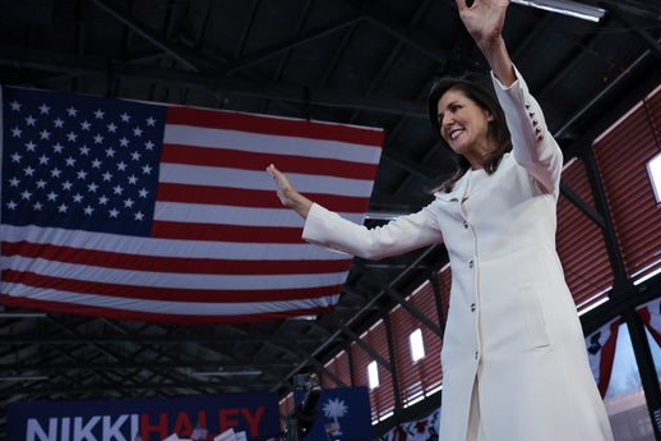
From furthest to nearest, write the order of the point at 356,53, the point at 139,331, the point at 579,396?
the point at 139,331, the point at 356,53, the point at 579,396

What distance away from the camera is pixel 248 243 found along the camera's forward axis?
6.48m

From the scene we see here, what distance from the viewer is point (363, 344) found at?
1506 cm

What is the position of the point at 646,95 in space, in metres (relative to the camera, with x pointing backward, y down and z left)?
(-8.07, -1.46, -3.68)

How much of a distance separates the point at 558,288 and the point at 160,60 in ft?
32.6

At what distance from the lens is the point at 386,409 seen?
14949 mm

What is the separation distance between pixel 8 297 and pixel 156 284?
1.18m

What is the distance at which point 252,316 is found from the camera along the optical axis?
6.92 metres

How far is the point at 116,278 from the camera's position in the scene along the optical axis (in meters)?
6.31

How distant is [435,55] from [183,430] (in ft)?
19.0

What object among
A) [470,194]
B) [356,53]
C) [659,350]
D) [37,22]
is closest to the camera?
[470,194]

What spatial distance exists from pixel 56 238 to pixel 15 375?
1399cm

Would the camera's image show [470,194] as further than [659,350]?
No

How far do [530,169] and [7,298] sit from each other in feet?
18.8

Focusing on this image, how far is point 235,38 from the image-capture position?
9.91m

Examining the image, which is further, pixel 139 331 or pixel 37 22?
pixel 139 331

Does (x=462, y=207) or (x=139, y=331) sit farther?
(x=139, y=331)

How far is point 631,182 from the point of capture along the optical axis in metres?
8.33

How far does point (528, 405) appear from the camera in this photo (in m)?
1.14

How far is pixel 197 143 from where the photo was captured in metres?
6.39

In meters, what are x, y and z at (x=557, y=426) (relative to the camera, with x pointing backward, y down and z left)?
(-1.12, 0.33, -0.37)

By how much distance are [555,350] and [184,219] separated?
541cm

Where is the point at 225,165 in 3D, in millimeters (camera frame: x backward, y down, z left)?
(-6406, -487, 931)
